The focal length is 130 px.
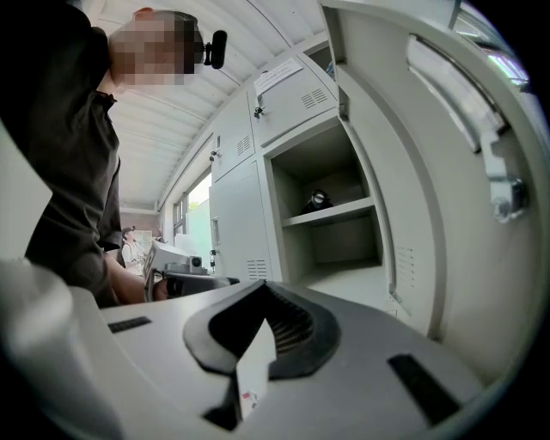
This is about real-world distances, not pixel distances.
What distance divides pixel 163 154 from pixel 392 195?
2977mm

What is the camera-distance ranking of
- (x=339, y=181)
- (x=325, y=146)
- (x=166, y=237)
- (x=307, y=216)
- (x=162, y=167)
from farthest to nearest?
(x=166, y=237) → (x=162, y=167) → (x=339, y=181) → (x=325, y=146) → (x=307, y=216)

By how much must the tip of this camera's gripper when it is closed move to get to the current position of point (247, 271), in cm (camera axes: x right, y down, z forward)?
(-7.4, 11.4, 28.4)

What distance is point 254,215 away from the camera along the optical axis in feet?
1.284

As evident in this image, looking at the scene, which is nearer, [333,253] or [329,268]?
[329,268]

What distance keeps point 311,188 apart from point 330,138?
340mm

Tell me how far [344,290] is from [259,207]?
1.076 ft

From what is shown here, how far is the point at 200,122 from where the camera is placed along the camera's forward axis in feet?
4.928

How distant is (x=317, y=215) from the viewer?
1.117 ft

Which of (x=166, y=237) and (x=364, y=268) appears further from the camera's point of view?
(x=166, y=237)

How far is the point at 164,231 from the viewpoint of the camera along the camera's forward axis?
118.48 inches

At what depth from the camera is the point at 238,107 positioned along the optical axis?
510 millimetres

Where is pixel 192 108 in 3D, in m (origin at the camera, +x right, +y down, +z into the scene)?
(-1.069, -1.462, 1.250)

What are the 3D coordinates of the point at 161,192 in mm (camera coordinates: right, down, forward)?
(-3145, -748, 2973)

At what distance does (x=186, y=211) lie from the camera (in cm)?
278.5

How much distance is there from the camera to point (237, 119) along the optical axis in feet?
1.640

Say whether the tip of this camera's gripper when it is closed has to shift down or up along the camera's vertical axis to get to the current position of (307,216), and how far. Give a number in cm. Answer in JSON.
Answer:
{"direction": "up", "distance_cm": 6.0}

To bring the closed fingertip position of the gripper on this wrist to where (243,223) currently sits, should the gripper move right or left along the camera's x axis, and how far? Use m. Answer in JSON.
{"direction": "left", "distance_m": 0.089}

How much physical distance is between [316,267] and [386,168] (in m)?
0.521

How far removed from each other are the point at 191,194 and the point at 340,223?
3.115 metres

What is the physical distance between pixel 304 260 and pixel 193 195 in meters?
2.898

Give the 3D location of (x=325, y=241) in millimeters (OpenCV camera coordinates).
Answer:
(275, 124, 654)

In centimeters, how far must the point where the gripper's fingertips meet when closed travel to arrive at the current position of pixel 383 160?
23.8

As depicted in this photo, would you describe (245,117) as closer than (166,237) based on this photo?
Yes

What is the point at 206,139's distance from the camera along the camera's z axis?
1.644m

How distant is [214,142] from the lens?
608mm

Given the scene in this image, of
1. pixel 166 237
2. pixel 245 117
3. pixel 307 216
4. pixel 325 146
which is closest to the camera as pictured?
pixel 307 216
